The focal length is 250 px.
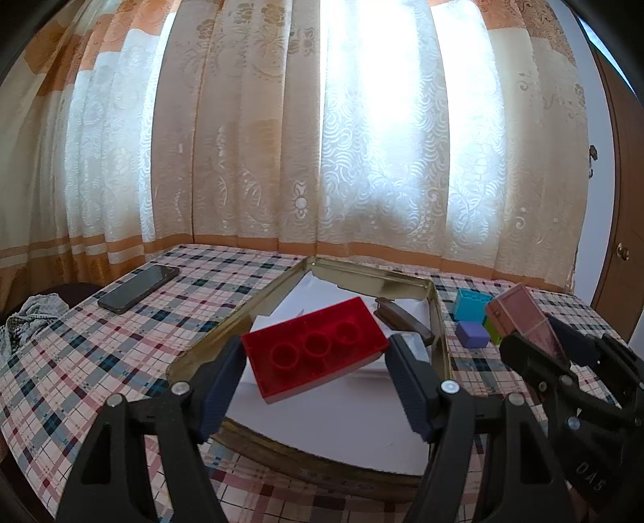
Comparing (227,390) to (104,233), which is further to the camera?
(104,233)

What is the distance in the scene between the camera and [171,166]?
470 mm

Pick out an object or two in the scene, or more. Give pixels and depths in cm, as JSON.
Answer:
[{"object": "black phone", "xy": [139, 287], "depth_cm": 32.8}, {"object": "gold metal tray", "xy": [209, 342], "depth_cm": 18.7}, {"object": "curtain", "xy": [362, 141], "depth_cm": 44.1}, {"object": "red building brick", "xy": [316, 348], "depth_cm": 10.9}]

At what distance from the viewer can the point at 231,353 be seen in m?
0.097

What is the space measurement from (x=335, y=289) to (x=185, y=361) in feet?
0.826

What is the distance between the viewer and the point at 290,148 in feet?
1.425

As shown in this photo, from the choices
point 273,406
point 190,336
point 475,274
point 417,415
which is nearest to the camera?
point 417,415

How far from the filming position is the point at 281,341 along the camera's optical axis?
10.7cm

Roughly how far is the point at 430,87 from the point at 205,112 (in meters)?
0.475

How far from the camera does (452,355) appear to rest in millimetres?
252

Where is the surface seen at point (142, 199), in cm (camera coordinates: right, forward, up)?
(-43.6, 49.0, 19.2)

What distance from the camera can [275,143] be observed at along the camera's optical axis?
0.447 metres

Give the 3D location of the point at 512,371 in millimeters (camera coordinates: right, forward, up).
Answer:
(242, 212, -118)

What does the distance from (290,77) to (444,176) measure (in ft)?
1.180

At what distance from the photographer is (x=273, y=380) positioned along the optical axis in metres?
0.096

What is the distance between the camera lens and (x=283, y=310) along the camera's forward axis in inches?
12.13

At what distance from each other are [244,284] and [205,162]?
12.34 inches

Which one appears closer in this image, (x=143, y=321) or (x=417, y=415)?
(x=417, y=415)
